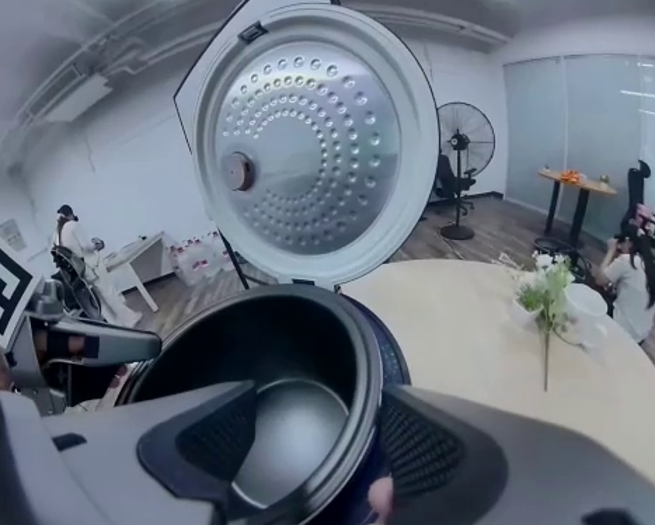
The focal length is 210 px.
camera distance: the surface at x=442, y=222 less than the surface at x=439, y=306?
no
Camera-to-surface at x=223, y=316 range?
The surface at x=223, y=316 sits about 0.17 m away.
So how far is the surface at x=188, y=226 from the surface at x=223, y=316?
Roughly 3.18 m.
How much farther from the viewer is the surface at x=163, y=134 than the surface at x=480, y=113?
Approximately 0.52 m.
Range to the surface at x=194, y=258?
The surface at x=194, y=258 sits about 2.49 m away.
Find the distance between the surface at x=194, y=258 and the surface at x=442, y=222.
Around 3.32 m.
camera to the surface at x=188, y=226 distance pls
Estimated at 2.67 m.
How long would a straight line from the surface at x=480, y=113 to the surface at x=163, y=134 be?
3.62 m or so.
